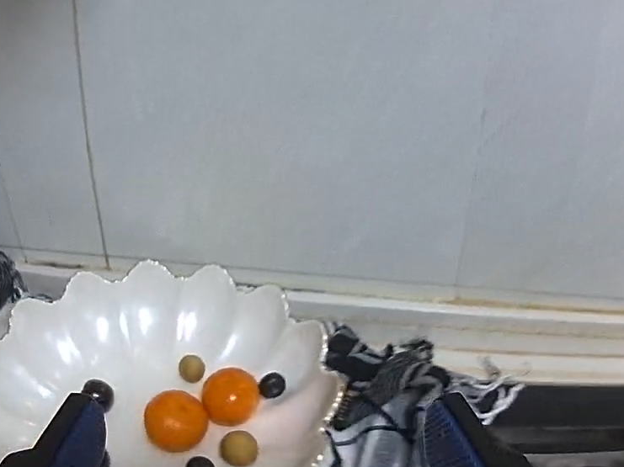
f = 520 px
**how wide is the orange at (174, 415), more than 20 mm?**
yes

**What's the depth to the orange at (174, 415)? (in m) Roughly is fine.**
The orange at (174, 415) is at a depth of 0.35 m.

